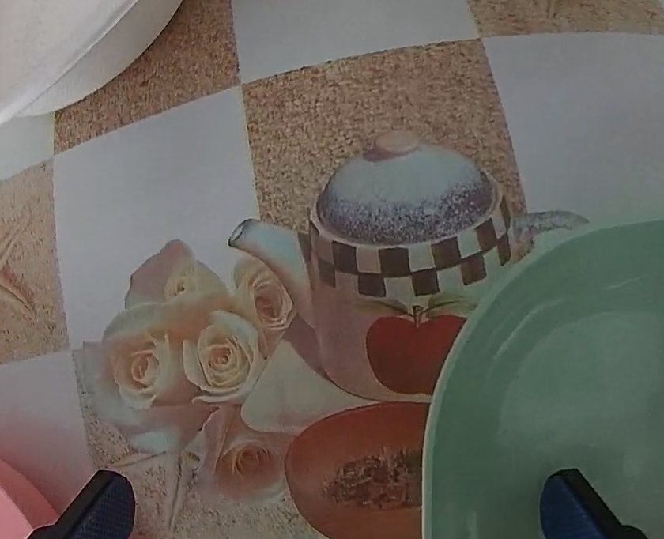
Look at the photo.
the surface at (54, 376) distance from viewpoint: 131 mm
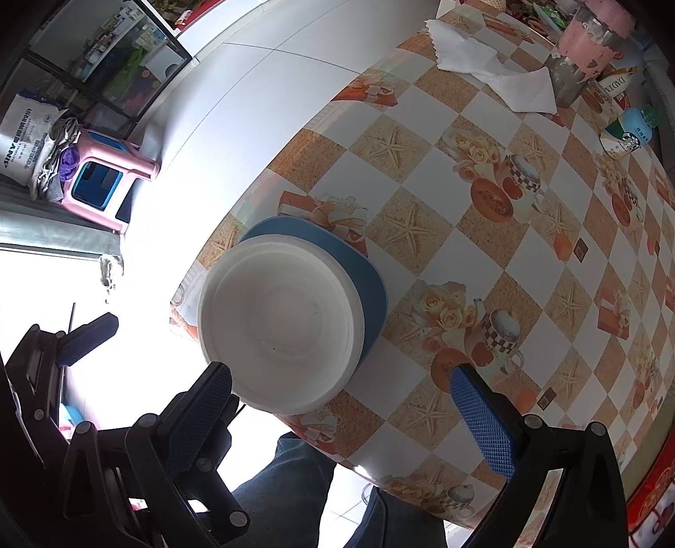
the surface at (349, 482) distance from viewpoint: 725 mm
